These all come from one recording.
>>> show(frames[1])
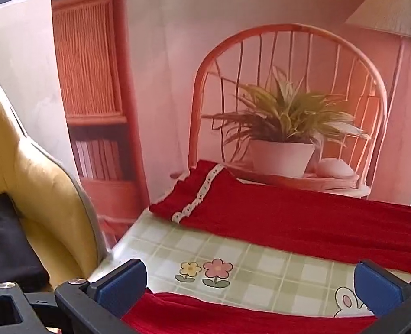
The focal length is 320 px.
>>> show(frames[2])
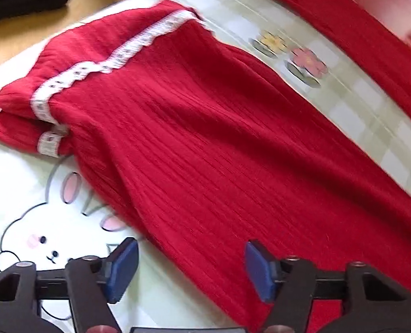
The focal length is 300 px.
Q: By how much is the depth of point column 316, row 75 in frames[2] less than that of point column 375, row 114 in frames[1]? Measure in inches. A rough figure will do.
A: 11 inches
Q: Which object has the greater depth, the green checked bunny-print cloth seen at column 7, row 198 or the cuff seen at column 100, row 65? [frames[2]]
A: the cuff
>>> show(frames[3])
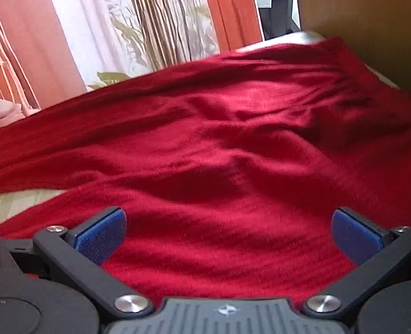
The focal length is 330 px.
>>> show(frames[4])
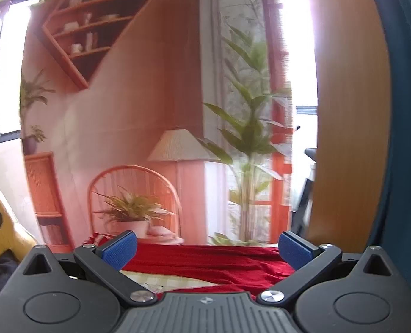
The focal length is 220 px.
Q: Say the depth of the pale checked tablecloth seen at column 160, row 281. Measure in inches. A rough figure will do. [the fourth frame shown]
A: 23 inches
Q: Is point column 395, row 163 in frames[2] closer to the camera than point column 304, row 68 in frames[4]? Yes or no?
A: yes
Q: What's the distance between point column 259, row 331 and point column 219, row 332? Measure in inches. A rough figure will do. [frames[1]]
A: 2 inches
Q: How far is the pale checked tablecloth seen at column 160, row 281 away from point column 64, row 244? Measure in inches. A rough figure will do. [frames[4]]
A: 24 inches
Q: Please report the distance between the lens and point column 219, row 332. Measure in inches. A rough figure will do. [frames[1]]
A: 15 inches
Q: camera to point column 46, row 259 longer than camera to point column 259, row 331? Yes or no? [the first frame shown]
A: yes
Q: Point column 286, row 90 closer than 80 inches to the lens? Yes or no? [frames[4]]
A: yes
